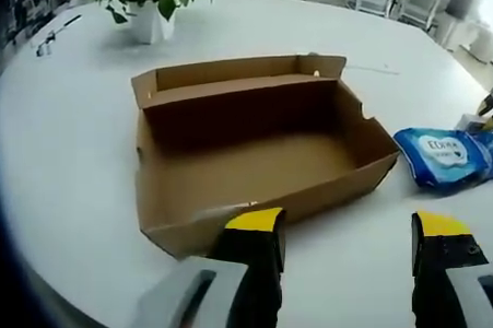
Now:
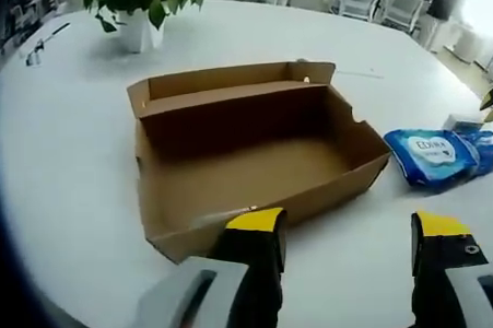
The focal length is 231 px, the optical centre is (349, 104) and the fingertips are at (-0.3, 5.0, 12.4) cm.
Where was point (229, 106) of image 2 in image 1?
[235, 98]
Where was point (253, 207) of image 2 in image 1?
[254, 203]
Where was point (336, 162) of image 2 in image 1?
[342, 158]
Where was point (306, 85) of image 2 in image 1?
[315, 79]
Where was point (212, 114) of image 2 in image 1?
[218, 106]
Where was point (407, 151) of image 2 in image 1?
[417, 151]
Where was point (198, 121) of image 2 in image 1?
[202, 113]
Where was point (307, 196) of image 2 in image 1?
[314, 192]
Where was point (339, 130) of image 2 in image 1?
[347, 126]
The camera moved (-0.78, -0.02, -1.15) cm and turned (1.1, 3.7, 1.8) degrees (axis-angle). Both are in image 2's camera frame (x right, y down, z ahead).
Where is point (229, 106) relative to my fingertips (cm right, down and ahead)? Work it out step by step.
In image 1: (235, 98)
Lens distortion: too large to triangulate
Estimated depth: about 27.5 cm
Right of the camera: about -15.8 cm
Down from the camera: about 0.2 cm
Offset = (right, down, depth) - fingertips = (-15.8, 0.2, 27.5) - (-0.3, 5.0, 12.4) = (-15.5, -4.8, 15.1) cm
Between the fingers? no
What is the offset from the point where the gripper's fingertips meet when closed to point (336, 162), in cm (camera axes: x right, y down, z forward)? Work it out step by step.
In image 1: (342, 158)
Lens distortion: small
Without the rotation = (342, 158) rotated by (-1.1, -3.7, -1.8) degrees = (329, 163)
Parallax in x = 329 - 336 = -7 px, too small to triangulate
Estimated depth: about 35.6 cm
Right of the camera = (x - centre x) * depth / focal length = (336 - 349) * 35.6 / 231 = -2.0 cm
Down from the camera = (y - centre y) * depth / focal length = (162 - 104) * 35.6 / 231 = 8.9 cm
Offset = (right, down, depth) - fingertips = (-2.0, 8.9, 35.6) - (-0.3, 5.0, 12.4) = (-1.7, 3.9, 23.2) cm
Between the fingers? no
